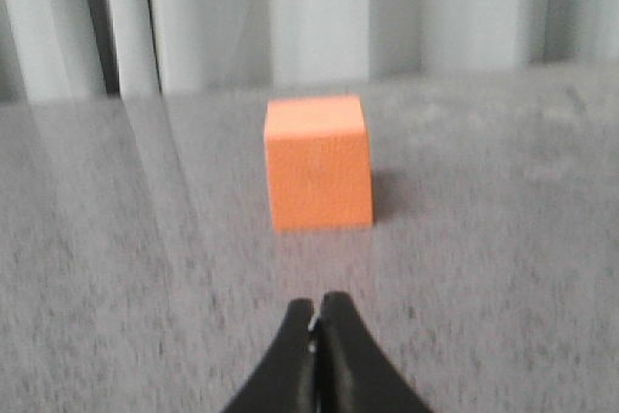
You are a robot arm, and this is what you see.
(1) How far is the orange cube laterally from where the fingertips are? I need it in centimetres.
Solution: left by 0.5 cm
(2) What's the forward offset of the orange cube from the fingertips along the tool axis? I need it in centimetres.
Solution: 22.2 cm
